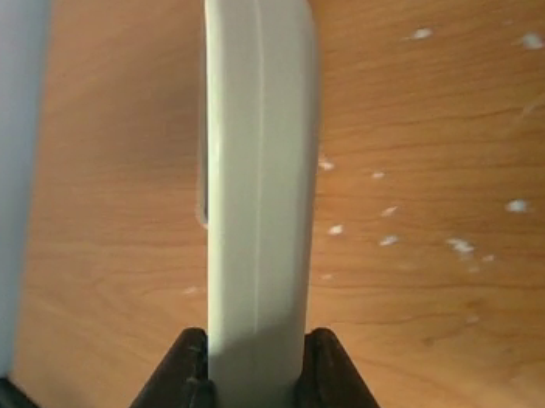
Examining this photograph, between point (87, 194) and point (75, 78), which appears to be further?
point (75, 78)

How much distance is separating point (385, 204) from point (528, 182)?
62 mm

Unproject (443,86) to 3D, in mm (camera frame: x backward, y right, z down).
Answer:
(-231, 65, -45)

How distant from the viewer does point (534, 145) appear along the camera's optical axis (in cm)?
20.1

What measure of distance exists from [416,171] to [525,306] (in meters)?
0.06

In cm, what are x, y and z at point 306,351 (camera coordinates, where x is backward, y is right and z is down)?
(-8.6, 0.5, 2.0)

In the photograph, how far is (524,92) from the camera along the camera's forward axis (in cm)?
20.5

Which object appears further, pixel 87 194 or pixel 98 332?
pixel 87 194

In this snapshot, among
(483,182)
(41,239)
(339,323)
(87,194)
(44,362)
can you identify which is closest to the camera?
(483,182)

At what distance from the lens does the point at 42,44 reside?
0.71 m

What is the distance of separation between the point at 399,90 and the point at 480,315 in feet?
0.30

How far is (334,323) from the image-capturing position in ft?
0.88

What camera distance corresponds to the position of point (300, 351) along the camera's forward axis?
77 mm

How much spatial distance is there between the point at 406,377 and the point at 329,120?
0.12m

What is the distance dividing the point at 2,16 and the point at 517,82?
2.135ft

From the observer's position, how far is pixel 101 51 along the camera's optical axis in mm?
514

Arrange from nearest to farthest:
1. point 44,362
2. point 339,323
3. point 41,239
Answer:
point 339,323, point 44,362, point 41,239

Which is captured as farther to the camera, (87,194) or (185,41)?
(87,194)

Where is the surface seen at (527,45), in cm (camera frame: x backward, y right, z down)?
(-20.5, 8.6, -5.4)

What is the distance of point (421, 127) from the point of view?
0.24 meters

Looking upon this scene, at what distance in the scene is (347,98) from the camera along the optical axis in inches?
10.69

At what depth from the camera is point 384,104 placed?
9.99 inches
